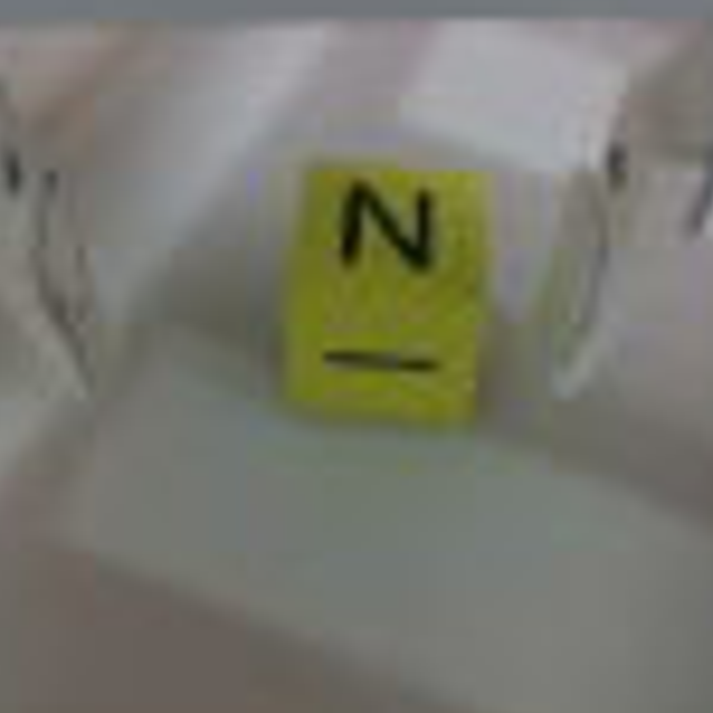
Q1. depth of the surface at (708,251) relative to the white plastic tray @ (137,537), how much more
Measure in cm.
A1. roughly 4.6 cm

Q2. depth of the surface at (270,42) relative to the surface at (232,489), how much more
Measure in cm.
A2. roughly 7.0 cm

Q3. How far does the yellow block @ (394,289) lie from the point of view of this shot in cm?
A3. roughly 16.2 cm

Q4. The surface at (242,413) closer than the surface at (242,698)? Reply YES or NO.
A4. NO

